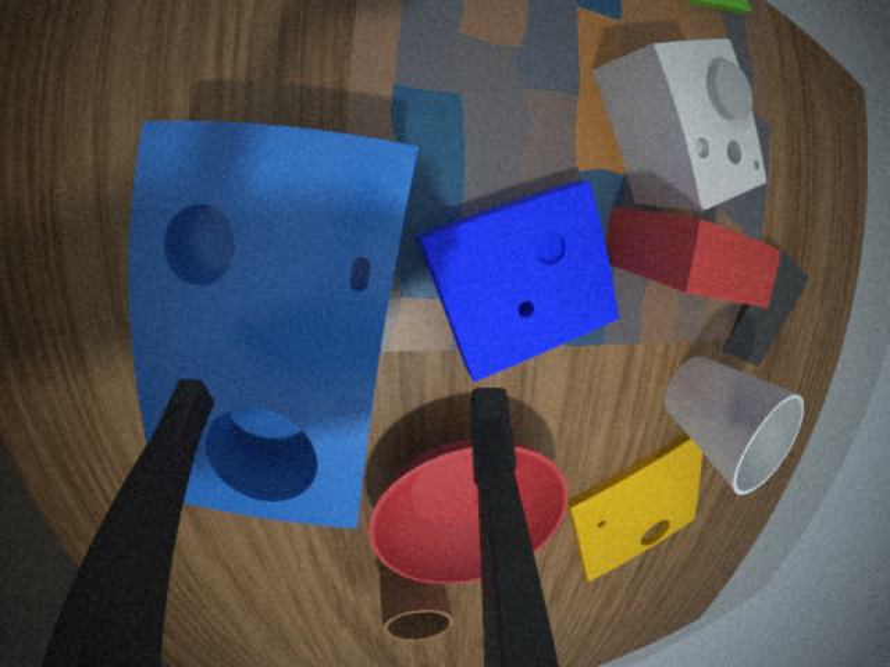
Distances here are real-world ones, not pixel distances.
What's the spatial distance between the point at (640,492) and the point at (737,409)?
Approximately 13 centimeters.

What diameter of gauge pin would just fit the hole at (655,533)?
Approximately 4 centimeters.

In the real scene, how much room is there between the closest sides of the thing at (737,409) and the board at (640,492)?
Approximately 2 centimeters.

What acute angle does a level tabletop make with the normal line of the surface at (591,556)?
Approximately 89 degrees.

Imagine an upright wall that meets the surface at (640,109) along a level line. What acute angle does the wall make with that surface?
Approximately 0 degrees.

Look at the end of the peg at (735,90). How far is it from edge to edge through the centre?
Approximately 3 centimeters.

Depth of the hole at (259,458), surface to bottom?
Approximately 4 centimeters.

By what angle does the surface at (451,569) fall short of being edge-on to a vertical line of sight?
Approximately 23 degrees.

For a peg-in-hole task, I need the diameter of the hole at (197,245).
Approximately 3 centimeters.

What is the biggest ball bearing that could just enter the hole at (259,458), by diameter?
Approximately 5 centimeters.

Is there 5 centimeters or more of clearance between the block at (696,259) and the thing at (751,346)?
Yes.

